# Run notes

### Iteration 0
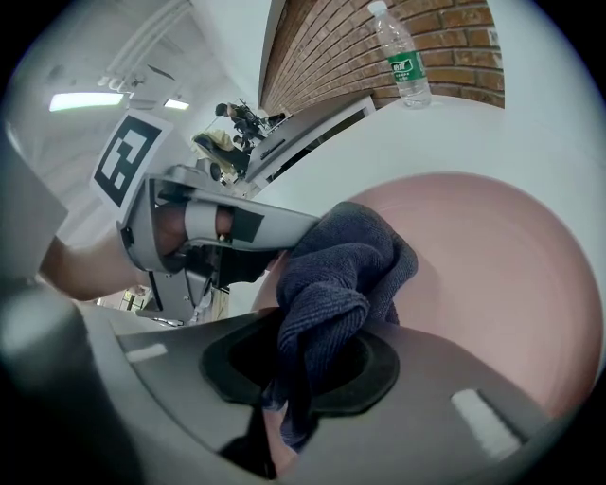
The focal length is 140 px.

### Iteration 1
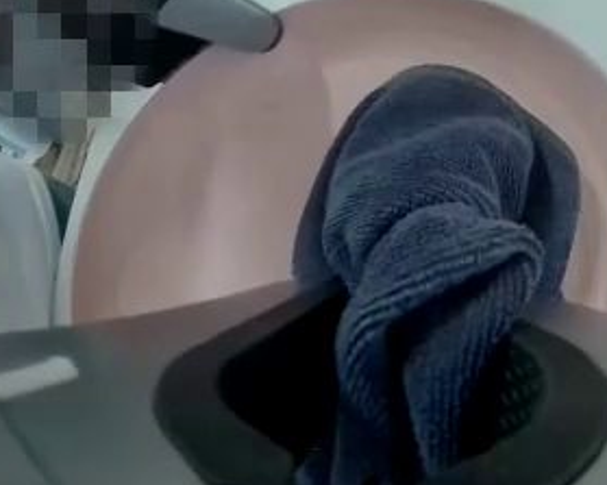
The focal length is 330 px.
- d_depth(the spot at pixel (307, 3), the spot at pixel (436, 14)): 2.2 cm.
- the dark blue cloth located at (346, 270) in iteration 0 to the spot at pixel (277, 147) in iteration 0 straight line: 74.1 cm.
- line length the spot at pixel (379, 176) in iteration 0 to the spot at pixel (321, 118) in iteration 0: 61.8 cm.
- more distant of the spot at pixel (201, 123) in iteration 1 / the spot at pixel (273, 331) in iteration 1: The spot at pixel (201, 123) in iteration 1.
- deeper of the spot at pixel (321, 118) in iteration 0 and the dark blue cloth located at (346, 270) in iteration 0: The spot at pixel (321, 118) in iteration 0.
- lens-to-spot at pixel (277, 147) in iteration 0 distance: 64.1 cm.
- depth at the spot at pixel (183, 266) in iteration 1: 18.9 cm.
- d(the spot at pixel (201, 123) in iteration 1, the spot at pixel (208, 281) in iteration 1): 8.7 cm.
